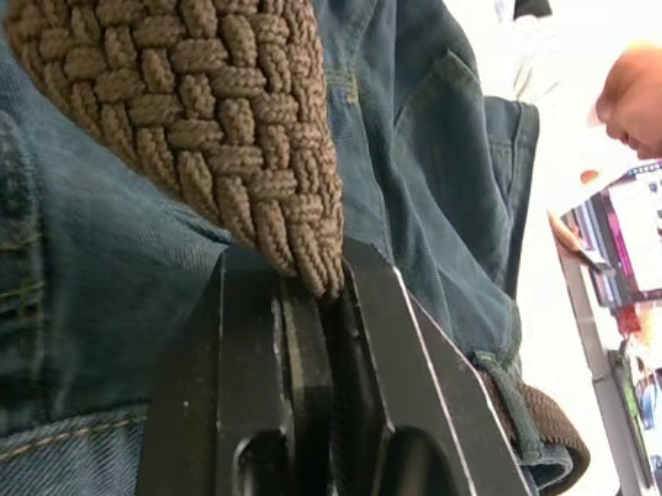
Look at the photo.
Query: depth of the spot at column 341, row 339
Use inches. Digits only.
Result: 2.7
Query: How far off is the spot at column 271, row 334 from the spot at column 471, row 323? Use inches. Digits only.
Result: 8.9
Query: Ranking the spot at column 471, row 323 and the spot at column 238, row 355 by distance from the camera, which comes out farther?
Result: spot at column 471, row 323
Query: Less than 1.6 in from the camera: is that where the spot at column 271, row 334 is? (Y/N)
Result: N
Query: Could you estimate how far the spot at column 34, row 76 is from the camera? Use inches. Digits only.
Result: 2.5
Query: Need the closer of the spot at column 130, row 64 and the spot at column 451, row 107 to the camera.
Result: spot at column 130, row 64
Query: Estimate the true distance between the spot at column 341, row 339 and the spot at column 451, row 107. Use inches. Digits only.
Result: 10.2
